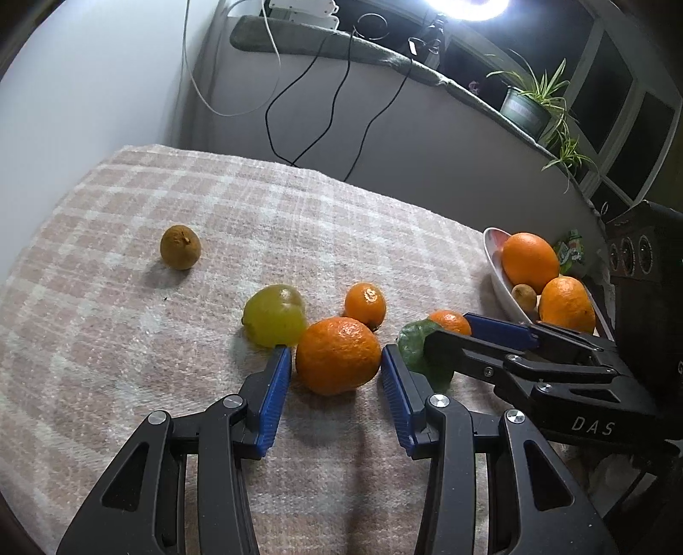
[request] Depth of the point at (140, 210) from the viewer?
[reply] 0.155 m
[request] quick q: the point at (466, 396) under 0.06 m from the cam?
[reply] No
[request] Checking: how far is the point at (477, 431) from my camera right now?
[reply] 0.064 m
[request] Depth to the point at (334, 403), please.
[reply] 0.121 m
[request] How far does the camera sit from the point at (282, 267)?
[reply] 0.169 m
